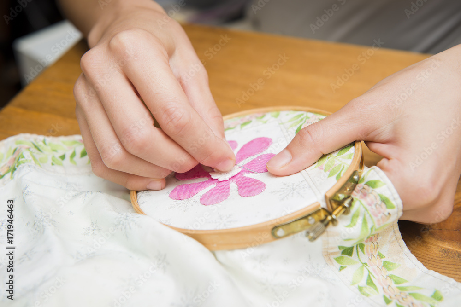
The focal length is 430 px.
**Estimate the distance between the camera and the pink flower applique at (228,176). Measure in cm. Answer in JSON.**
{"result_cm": 29.6}

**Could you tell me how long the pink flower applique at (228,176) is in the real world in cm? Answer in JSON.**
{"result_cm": 7.6}

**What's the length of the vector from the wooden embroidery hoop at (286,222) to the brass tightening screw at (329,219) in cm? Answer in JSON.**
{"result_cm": 2.4}

